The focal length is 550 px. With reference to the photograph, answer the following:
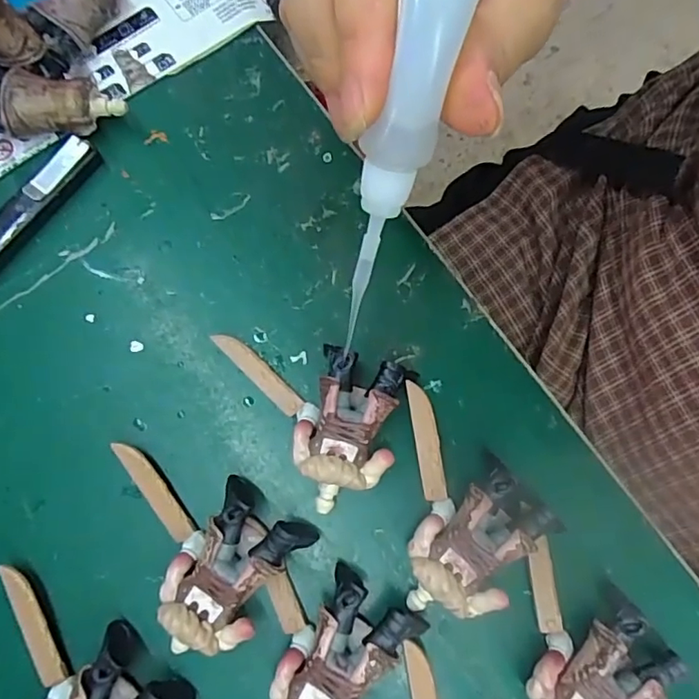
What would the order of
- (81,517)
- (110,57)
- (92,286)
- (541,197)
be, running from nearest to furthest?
1. (81,517)
2. (92,286)
3. (110,57)
4. (541,197)

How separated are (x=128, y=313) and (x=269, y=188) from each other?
0.266ft

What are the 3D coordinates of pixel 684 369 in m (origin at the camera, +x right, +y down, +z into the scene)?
(0.183, 0.011, 0.299)

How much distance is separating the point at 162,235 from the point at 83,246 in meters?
0.03

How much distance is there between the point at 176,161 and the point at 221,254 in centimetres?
5.0

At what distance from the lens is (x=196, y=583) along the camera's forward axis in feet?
0.62

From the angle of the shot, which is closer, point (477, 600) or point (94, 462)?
point (477, 600)

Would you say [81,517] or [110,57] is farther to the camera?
[110,57]

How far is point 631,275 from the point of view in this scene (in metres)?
0.33

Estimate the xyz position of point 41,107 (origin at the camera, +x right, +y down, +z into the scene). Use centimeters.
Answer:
(-13.0, -10.2, 23.1)

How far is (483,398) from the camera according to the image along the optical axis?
22.1 centimetres

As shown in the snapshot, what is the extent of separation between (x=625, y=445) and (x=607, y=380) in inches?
1.60

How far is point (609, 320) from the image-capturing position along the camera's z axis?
13.46 inches

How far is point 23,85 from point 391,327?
0.610ft

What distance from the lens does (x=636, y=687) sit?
0.591ft

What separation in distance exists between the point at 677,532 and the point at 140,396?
0.32 meters

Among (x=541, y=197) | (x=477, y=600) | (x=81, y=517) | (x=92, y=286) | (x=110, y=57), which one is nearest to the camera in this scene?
(x=477, y=600)

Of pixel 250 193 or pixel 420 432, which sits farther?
pixel 250 193

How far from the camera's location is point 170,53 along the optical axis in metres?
0.25

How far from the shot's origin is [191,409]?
22.0 centimetres

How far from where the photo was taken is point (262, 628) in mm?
209

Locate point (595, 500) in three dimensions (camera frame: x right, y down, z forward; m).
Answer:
(0.094, 0.058, 0.210)

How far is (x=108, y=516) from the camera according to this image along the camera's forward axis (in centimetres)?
21.0
